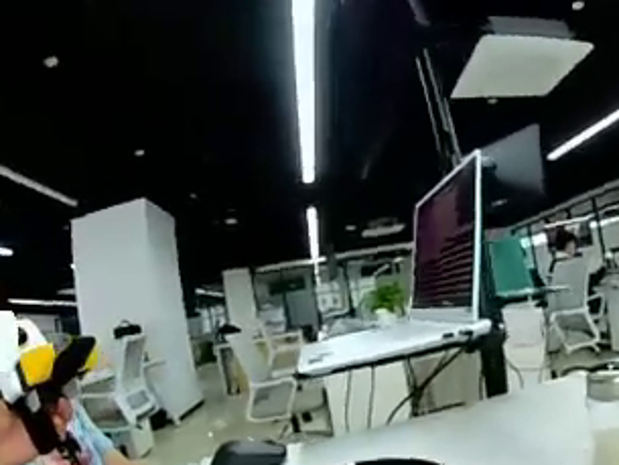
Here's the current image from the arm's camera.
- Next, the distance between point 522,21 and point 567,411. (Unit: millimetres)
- 3002 millimetres
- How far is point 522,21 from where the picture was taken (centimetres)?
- 254.1 centimetres
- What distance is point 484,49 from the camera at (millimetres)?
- 2697 millimetres
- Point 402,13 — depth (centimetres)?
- 51.1 centimetres
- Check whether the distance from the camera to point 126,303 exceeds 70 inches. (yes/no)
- yes
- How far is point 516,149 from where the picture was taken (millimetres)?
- 1755 millimetres
